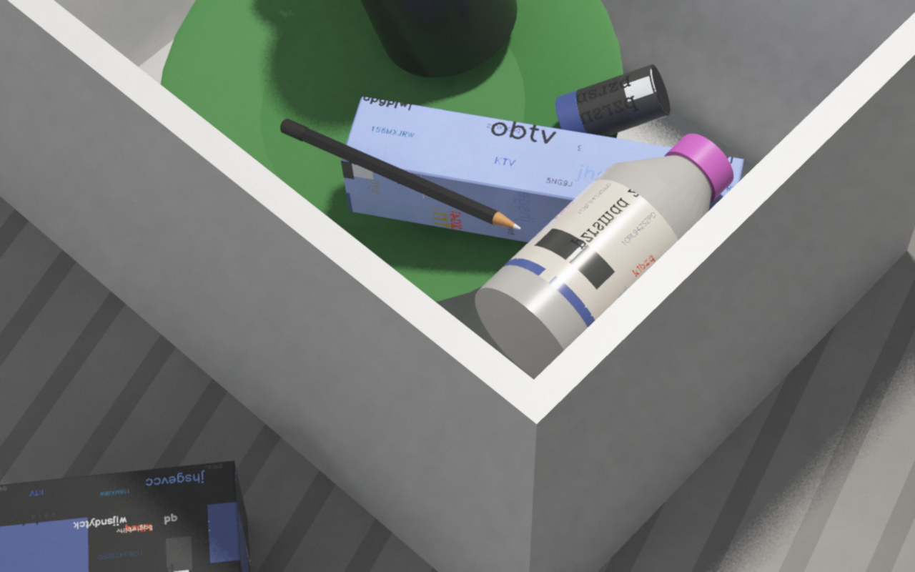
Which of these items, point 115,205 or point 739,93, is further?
point 739,93

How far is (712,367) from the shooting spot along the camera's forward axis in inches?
35.20

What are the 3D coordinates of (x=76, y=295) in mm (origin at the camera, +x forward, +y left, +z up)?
(1042, 198, -5)

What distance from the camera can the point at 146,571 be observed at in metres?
0.891

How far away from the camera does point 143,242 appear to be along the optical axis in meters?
0.949

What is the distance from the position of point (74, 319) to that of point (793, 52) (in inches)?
15.32

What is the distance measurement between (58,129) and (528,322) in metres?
0.248

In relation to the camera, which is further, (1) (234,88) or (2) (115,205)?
(1) (234,88)

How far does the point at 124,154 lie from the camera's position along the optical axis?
2.904 feet

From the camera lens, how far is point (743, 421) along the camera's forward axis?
99.9cm

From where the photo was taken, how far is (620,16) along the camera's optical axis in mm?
1076

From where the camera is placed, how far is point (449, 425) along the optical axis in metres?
0.817

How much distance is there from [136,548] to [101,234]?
0.568 feet

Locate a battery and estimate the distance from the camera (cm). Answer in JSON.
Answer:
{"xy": [615, 104], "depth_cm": 95.8}

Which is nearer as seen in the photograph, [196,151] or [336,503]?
[196,151]

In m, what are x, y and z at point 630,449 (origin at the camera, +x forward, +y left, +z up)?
(0.871, -0.075, -0.071)

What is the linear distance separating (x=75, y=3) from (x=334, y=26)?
0.443 feet

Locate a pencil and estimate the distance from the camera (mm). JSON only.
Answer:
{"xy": [395, 174], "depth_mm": 917}

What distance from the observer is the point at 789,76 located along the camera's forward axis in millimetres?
1001
